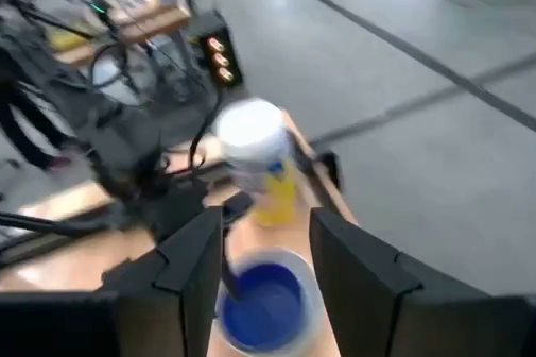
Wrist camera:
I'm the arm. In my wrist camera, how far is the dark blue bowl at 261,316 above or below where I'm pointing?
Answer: Down by 31.8 cm
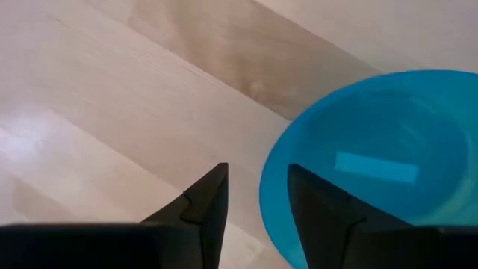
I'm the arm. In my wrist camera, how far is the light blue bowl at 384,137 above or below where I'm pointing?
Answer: Up by 0.8 cm
